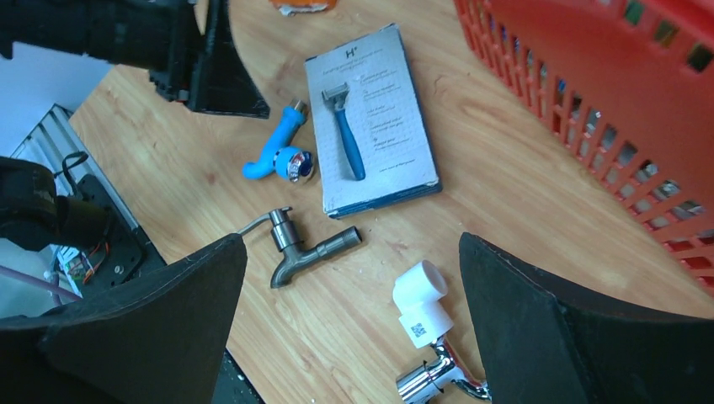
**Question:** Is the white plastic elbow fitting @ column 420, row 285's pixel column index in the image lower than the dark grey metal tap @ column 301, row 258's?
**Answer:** no

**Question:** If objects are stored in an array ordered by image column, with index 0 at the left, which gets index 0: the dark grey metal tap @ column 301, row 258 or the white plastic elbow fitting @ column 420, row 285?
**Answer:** the dark grey metal tap

